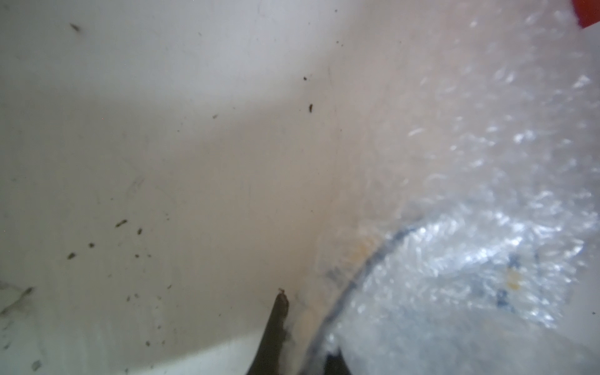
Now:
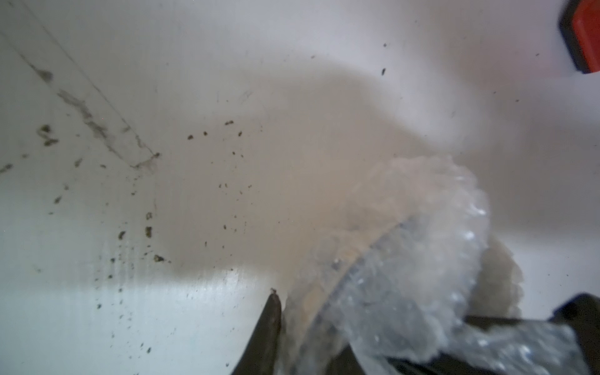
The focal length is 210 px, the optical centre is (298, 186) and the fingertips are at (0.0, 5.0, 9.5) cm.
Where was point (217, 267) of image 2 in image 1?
out of view
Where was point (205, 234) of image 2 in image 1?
[123, 361]
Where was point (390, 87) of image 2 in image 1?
[324, 124]
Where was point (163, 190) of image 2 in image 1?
[49, 329]
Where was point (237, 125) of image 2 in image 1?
[132, 223]
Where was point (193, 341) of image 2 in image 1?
out of view
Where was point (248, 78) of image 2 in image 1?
[132, 163]
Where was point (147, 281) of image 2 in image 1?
out of view
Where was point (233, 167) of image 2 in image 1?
[141, 272]
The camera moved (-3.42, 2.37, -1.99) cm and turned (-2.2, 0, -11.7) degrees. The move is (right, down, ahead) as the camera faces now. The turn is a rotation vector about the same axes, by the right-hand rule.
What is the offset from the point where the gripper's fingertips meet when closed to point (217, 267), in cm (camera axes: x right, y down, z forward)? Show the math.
Match in image 1: out of view, so can't triangulate
Depth ≈ 11.0 cm
Right of the camera ≈ -4.3 cm
Down from the camera ≈ 4.0 cm
Offset = (right, down, depth) − fingertips = (-4.3, 4.0, 11.0) − (0.0, 5.0, 9.5) = (-4.3, -1.0, 1.5) cm
If I closed now, would that point be between the fingertips? no
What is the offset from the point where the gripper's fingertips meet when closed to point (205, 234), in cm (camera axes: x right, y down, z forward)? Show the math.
Match in image 1: (123, 361)
Lens distortion: small
With the camera's turn undone = (123, 361) rotated by (2.2, 0, 11.7) degrees = (98, 310)
Disparity in x = 98 − 205 = -107 px
Pixels from centre = 98 − 298 = -200 px
Depth = (focal length × move right − pixels from centre × move ahead) / disparity = (210 × (-3.42) − (-200) × (-1.99)) / (-107) = (-718.2 − 398) / (-107) = -1116.2 / (-107) = 10.4 cm
Right of the camera ≈ -4.6 cm
Down from the camera ≈ 2.2 cm
Offset = (right, down, depth) − fingertips = (-4.6, 2.2, 10.4) − (0.0, 5.0, 9.5) = (-4.6, -2.8, 0.9) cm
If I closed now, would that point be between the fingertips? no
